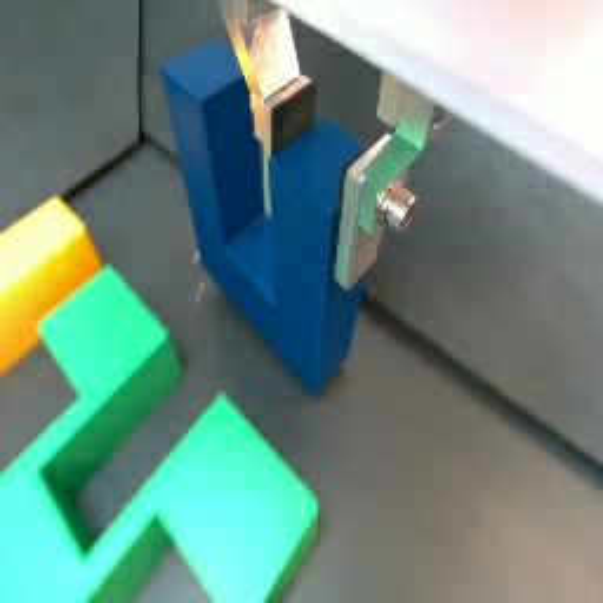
Operator: What is the depth value of the point at column 133, row 69? Roughly is fine.
Robot: 32 centimetres
Operator: 10 centimetres: is the point at column 314, row 154 farther than that from the camera?
Robot: yep
Operator: the depth at the point at column 67, row 552? Roughly is fine.
Robot: 14 centimetres
Operator: If you stretched a string from the point at column 208, row 535 straight to the point at column 67, row 552, how long would it be? Roughly is fine.
Robot: 6 centimetres
Operator: Is the distance from the camera to the point at column 208, row 535 smaller than the distance from the camera to the point at column 528, row 366?
Robot: yep
